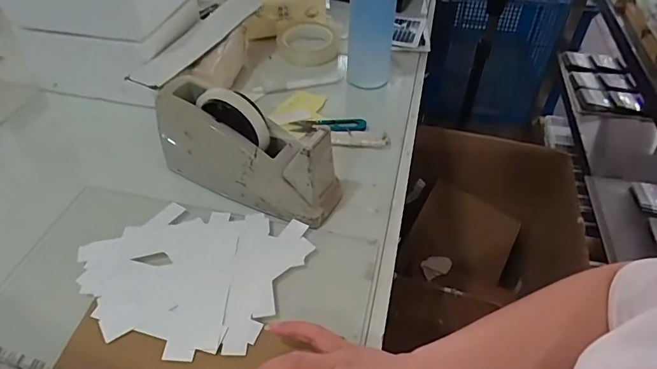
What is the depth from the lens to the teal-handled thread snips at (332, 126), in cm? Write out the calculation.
Opposite edges: (288, 124), (366, 124)
True size across the line of sight: about 10.8 cm
Size in pixels = 366 - 288 = 78 px
Focal length: about 460 px
Depth = focal length * true size / size in pixels = 460 * 10.8 / 78 = 63.7 cm
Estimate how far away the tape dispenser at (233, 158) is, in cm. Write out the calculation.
Opposite edges: (156, 117), (342, 190)
True size across the line of sight: about 22.3 cm
Size in pixels = sqrt((342 - 156)^2 + (190 - 117)^2) = 200 px
Depth = focal length * true size / size in pixels = 460 * 22.3 / 200 = 51.3 cm
